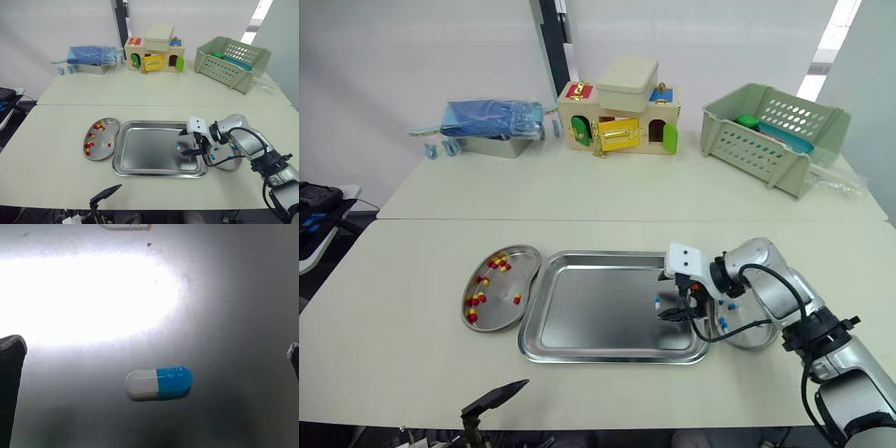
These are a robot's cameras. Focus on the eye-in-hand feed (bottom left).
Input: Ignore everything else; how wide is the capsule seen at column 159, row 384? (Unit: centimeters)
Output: approx. 1cm
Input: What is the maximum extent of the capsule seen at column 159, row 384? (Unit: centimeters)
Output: approx. 2cm
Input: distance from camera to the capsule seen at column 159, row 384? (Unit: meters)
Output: approx. 0.12m
